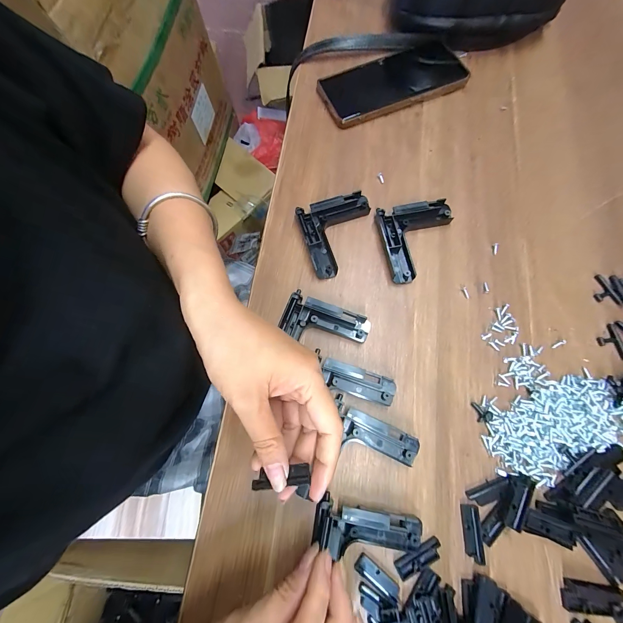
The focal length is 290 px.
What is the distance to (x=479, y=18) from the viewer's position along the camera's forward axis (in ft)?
1.05

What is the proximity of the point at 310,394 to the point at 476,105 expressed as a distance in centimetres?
37.7

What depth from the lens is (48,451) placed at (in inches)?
6.14

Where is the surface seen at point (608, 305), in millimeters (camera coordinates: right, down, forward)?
(266, -6, 256)

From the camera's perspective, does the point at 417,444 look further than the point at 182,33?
No

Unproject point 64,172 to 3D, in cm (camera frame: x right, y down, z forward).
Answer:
(-14.6, -8.2, 16.9)

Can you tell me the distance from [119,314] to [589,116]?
510 millimetres

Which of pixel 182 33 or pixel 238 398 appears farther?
pixel 182 33

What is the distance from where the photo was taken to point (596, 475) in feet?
0.70

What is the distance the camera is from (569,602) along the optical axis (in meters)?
0.20

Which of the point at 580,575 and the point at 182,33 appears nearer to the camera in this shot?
the point at 580,575

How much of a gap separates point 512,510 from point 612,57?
0.50 m

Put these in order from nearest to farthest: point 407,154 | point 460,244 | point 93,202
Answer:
point 93,202
point 460,244
point 407,154

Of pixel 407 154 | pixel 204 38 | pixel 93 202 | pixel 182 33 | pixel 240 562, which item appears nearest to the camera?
pixel 93 202

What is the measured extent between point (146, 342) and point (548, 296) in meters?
0.34

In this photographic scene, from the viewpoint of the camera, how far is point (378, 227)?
0.28 meters

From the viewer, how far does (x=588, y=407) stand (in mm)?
227

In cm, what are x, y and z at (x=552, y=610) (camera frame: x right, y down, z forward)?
(16.4, 20.3, 19.5)

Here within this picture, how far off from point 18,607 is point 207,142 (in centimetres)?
99.0

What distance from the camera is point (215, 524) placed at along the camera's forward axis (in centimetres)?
21.7

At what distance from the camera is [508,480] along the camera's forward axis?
0.703 feet

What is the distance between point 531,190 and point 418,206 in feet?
0.44

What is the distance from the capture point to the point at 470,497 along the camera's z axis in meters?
0.21
